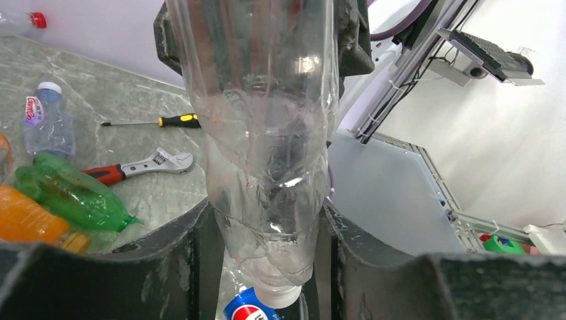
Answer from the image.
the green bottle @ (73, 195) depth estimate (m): 0.367
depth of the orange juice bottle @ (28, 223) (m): 0.317
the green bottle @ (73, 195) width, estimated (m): 0.060
